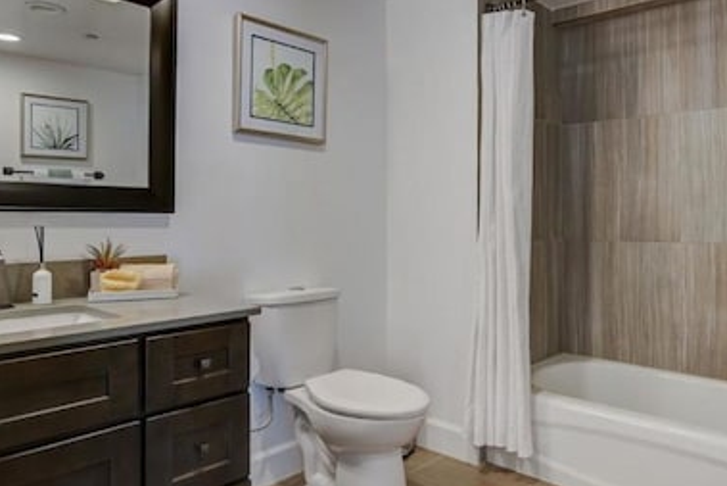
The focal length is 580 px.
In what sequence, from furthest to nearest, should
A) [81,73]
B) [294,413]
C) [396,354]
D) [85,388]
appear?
[396,354] → [294,413] → [81,73] → [85,388]

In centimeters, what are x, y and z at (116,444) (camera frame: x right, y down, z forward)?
(-60, 49, 145)

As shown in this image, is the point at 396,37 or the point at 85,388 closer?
the point at 85,388

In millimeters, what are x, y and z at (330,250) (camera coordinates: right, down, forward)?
(-145, 33, 2687)

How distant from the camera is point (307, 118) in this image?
2546 millimetres

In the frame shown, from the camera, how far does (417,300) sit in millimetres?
2845

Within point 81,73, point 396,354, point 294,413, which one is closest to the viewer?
point 81,73

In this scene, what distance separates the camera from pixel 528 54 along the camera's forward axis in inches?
95.0

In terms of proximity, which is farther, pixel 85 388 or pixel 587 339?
pixel 587 339

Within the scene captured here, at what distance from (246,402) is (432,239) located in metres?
1.34

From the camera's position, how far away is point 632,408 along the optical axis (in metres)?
2.77

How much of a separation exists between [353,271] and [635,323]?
143cm

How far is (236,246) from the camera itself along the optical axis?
2335 mm

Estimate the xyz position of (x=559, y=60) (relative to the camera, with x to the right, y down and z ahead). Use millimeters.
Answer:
(1059, -983, 3017)

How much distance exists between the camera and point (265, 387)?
2.36 m

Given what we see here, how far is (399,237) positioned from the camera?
291 centimetres

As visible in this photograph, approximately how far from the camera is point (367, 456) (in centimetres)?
205

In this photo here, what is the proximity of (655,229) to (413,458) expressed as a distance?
1.59 meters

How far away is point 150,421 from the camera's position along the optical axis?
1511mm

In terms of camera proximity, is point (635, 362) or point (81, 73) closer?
point (81, 73)

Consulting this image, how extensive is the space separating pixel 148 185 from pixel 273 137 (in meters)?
0.59

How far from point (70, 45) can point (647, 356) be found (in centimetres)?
278

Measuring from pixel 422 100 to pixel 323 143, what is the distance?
0.55m
